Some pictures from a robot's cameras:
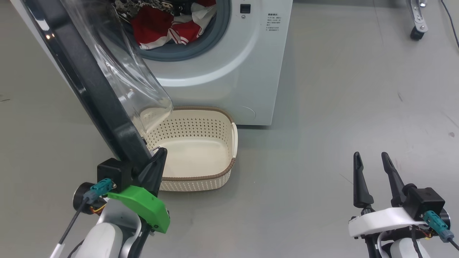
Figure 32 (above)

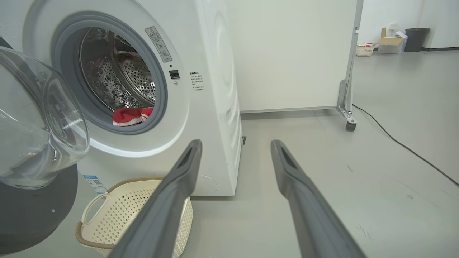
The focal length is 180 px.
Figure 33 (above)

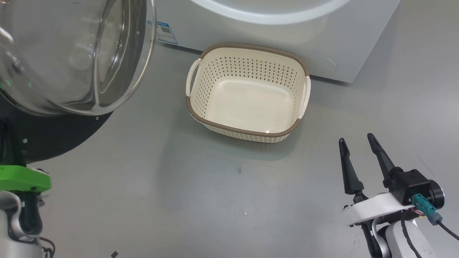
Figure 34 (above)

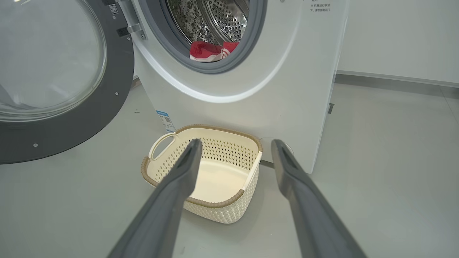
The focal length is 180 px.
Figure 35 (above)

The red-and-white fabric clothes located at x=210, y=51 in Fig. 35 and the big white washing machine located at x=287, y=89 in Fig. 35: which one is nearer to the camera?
The big white washing machine, I think.
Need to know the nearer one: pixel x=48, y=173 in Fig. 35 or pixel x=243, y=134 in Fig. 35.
Should be pixel x=243, y=134 in Fig. 35.
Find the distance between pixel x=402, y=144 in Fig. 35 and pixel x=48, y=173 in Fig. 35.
Around 49.7in.
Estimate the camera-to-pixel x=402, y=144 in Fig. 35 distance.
Somewhere near 20.8in.
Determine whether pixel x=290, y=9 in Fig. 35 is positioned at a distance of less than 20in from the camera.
Yes
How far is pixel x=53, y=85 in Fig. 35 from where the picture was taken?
Depth: 14.9in.
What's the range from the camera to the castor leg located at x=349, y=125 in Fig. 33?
It's 33.8in away.
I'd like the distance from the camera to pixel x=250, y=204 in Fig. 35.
Close to 17.6in.
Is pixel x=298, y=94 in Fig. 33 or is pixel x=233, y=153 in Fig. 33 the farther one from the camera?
Pixel x=298, y=94 in Fig. 33 lies farther out.
